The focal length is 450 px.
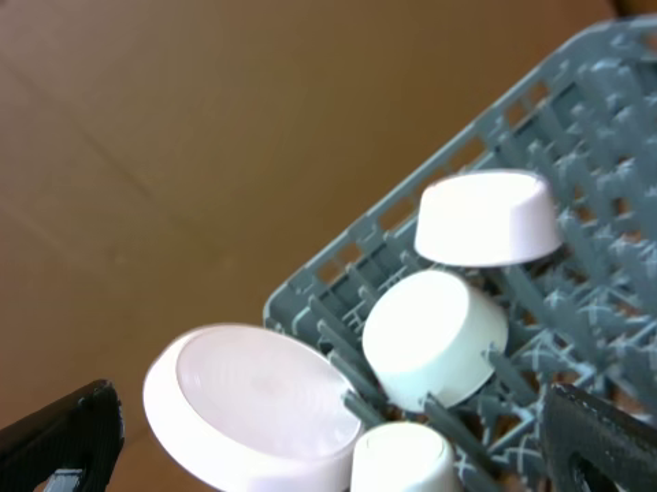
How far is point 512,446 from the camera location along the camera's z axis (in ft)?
1.025

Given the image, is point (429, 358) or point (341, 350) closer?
point (429, 358)

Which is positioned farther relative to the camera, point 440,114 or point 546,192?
point 440,114

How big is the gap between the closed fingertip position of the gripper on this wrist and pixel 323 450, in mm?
237

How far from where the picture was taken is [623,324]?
1.019 ft

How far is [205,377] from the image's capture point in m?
0.330

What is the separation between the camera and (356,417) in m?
0.352

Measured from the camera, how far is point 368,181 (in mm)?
650

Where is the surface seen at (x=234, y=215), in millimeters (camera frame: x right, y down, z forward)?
(-134, -44, 636)

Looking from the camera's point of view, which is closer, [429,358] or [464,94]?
[429,358]

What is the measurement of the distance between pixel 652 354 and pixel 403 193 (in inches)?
11.54

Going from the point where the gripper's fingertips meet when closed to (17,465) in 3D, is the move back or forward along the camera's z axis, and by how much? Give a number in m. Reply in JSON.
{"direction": "back", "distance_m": 0.029}

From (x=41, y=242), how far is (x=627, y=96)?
73.1 cm

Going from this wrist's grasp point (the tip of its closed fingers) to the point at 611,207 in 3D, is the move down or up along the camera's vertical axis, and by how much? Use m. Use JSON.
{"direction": "up", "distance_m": 0.069}

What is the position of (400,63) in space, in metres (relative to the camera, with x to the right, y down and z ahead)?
(0.097, -0.247, 0.597)

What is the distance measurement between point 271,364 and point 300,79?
382mm

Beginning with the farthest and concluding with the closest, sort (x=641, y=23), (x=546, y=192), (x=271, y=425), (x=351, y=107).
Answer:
(x=351, y=107) → (x=641, y=23) → (x=546, y=192) → (x=271, y=425)

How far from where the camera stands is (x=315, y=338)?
1.794 ft

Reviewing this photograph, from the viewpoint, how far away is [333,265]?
0.534m

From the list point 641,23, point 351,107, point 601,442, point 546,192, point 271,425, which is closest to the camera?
point 601,442

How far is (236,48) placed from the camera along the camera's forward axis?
1.840 ft

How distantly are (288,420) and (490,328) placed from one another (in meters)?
0.163

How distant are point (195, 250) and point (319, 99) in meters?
0.279

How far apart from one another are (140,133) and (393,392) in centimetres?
45.9

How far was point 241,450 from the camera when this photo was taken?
0.918ft

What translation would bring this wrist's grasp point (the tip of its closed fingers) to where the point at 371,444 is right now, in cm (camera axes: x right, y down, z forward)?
(2.5, 8.3, 16.7)

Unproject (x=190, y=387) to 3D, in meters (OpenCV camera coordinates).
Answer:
(-0.098, 0.101, 0.315)
